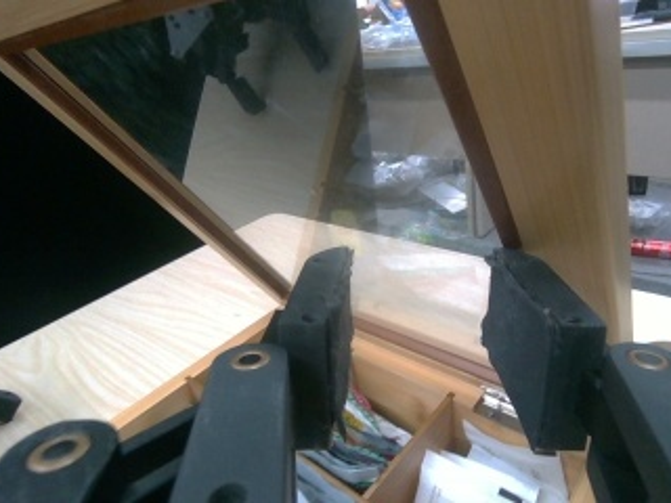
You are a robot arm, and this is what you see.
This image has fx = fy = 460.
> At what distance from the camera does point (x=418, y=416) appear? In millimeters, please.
249 millimeters
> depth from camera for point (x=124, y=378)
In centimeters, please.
41.3 centimeters
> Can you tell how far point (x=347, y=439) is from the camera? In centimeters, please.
22.0 centimeters
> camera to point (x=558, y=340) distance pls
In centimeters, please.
6.6 centimeters
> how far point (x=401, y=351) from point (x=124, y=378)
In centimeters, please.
27.5 centimeters
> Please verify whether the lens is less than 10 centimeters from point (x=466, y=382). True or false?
False
